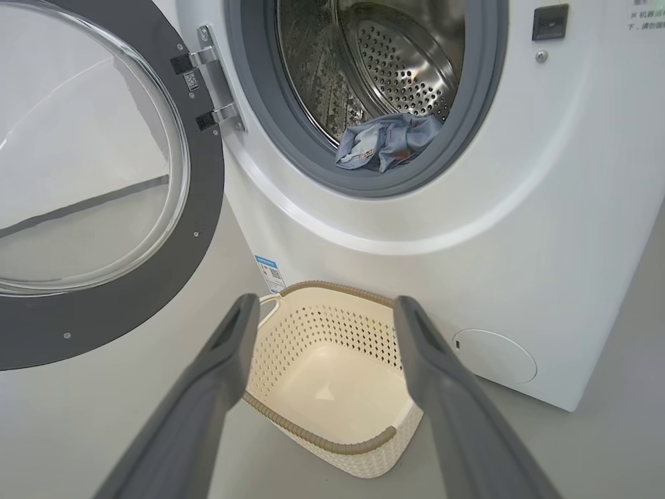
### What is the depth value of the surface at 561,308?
~0.343 m

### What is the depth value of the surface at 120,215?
~0.422 m

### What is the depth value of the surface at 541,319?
~0.365 m

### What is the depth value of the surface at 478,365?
~0.467 m

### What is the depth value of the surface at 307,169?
~0.473 m

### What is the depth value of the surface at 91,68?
~0.362 m

